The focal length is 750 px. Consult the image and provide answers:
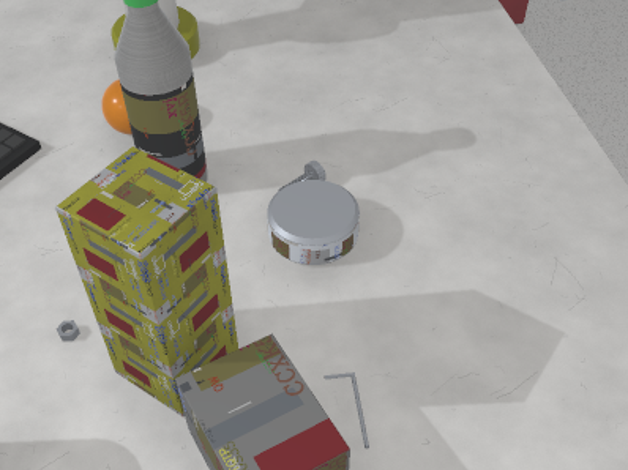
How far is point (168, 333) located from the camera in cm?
51.0

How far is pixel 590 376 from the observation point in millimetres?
611

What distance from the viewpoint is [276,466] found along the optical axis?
1.567 feet

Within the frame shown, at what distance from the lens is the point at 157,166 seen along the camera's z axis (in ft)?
1.638

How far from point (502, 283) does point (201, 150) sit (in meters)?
0.311

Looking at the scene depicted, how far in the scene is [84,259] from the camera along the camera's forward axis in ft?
1.640

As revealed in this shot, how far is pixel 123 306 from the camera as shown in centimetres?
51.1

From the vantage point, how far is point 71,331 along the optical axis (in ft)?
2.070

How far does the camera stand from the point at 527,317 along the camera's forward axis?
0.651m

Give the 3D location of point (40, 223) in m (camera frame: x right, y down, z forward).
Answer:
(-0.269, -0.012, 0.733)

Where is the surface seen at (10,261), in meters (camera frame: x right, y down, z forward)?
(-0.286, 0.024, 0.698)
